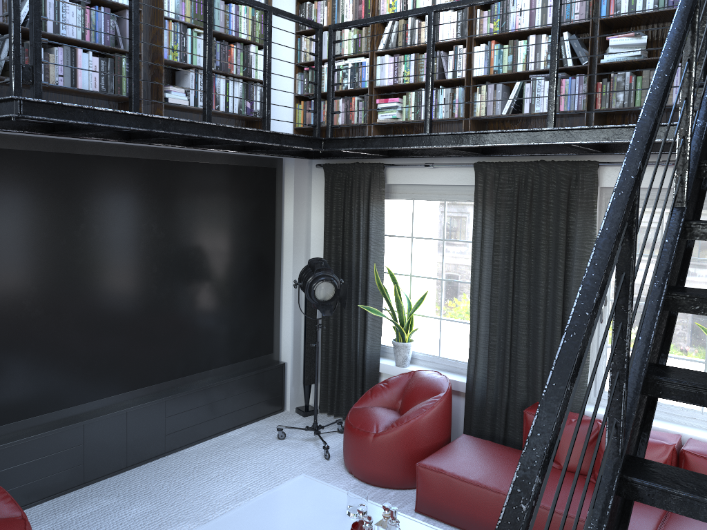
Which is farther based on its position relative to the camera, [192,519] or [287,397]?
[287,397]

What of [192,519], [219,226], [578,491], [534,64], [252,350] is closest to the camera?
[578,491]

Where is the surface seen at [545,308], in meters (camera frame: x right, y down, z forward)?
(1.41, 0.50, 4.47)

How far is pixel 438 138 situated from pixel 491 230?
3.42 ft

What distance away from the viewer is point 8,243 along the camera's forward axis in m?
3.87

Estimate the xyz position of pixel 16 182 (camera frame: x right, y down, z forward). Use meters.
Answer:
(-2.14, -0.37, 3.88)

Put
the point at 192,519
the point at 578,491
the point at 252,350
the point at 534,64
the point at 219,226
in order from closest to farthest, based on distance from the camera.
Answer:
the point at 578,491 < the point at 192,519 < the point at 534,64 < the point at 219,226 < the point at 252,350

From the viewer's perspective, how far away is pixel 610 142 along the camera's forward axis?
3.34m

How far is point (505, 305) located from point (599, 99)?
1.64 metres

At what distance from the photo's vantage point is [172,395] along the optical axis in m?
4.86

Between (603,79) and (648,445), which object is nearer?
(648,445)

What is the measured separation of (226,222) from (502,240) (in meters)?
2.32

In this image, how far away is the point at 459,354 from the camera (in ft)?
17.1

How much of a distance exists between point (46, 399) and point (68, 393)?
0.15 metres

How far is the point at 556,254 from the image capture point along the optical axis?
14.4ft

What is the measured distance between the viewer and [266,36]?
4.10 metres

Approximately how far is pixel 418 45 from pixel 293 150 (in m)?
1.28

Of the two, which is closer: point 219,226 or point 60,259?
point 60,259

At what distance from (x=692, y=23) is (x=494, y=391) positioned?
11.7ft

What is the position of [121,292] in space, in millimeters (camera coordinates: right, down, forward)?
(-1714, 388, 4526)

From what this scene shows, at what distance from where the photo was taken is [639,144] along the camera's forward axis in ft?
4.15

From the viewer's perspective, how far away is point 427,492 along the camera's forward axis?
400 cm

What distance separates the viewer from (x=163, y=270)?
4.80m
